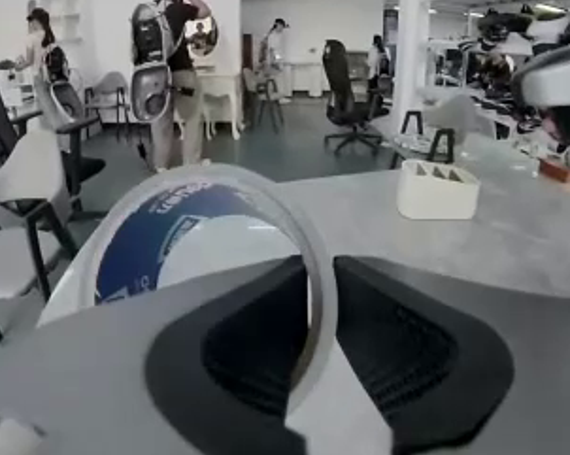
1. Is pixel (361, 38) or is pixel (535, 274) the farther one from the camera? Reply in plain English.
Pixel (361, 38), I'd say.
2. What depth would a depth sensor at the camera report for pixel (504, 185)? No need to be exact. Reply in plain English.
Looks like 703 millimeters.
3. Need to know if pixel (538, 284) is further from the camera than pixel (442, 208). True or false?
false
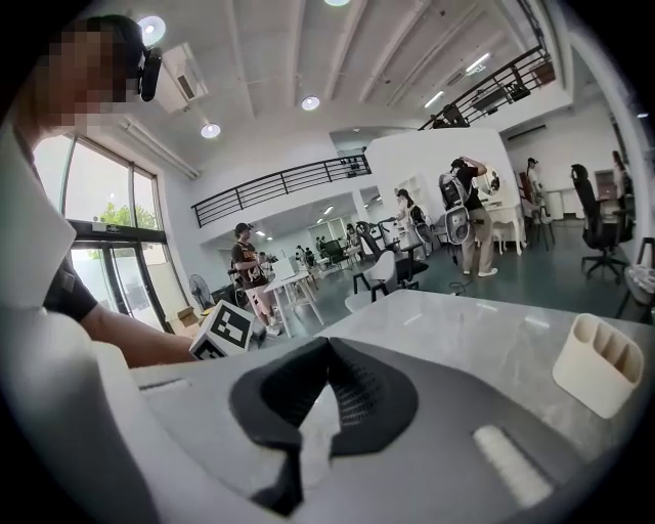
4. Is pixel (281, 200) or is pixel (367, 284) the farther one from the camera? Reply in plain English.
Pixel (281, 200), I'd say.
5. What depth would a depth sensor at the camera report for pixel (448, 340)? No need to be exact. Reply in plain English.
Looks like 337 millimeters.
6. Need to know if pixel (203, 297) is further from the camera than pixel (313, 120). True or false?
false
